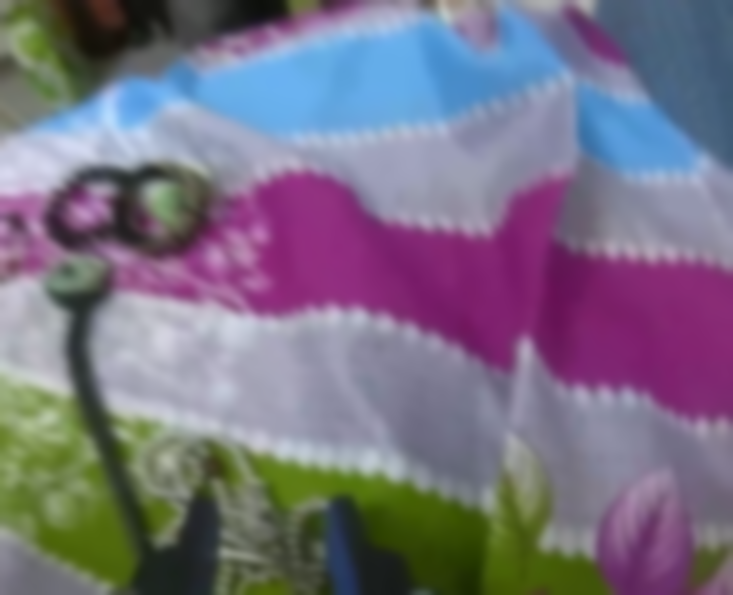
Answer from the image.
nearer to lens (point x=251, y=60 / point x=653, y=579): point x=653, y=579
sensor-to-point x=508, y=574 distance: 11 cm
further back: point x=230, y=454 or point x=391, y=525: point x=230, y=454
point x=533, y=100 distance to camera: 19 cm
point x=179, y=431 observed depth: 16 cm
